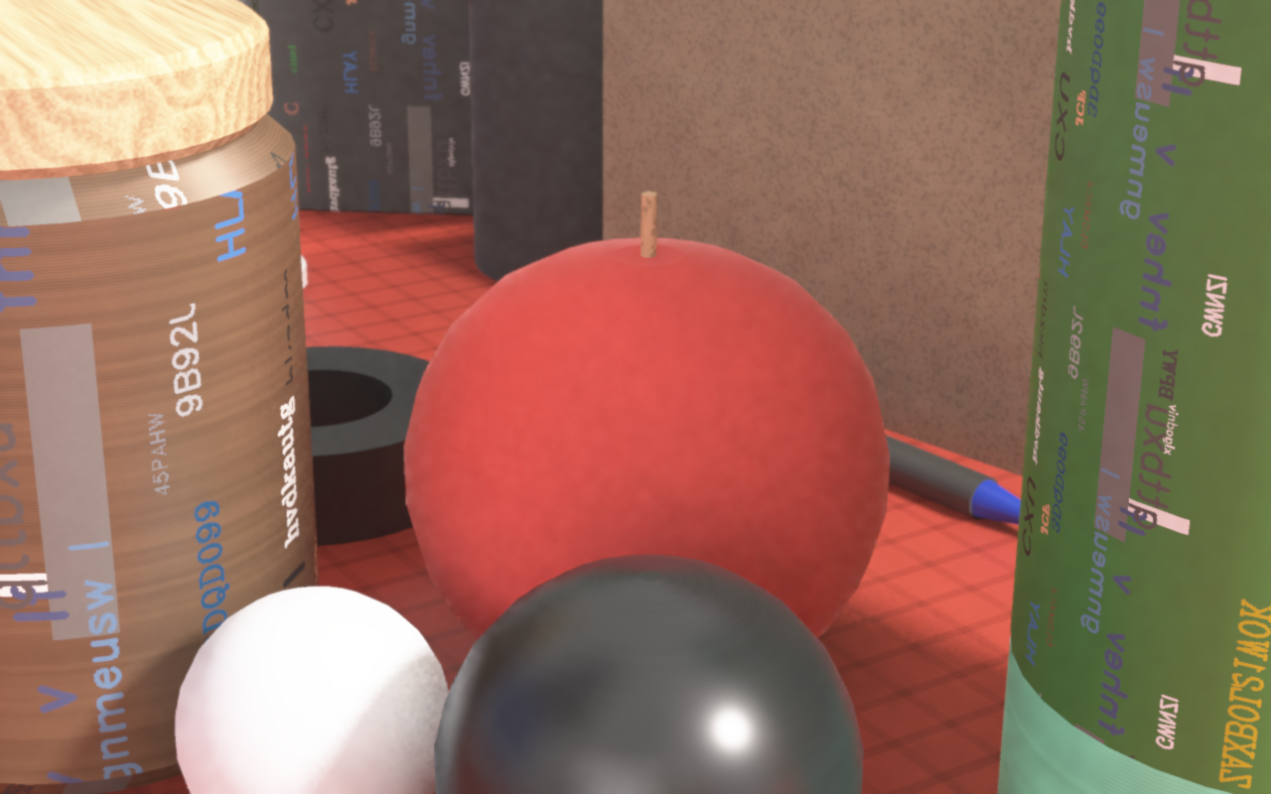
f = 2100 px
**Question:** Where along the depth axis is the spot at pixel (x=138, y=249), counting from the camera? Use inches.
**Answer:** 11.5

**Question:** how far between the spot at pixel (x=37, y=299) and the spot at pixel (x=175, y=709)
Use inches.
**Answer:** 2.7

**Question:** I need the actual distance from the spot at pixel (x=278, y=68) to the spot at pixel (x=138, y=249), not the on-screen one. Use inches.
**Answer:** 12.6

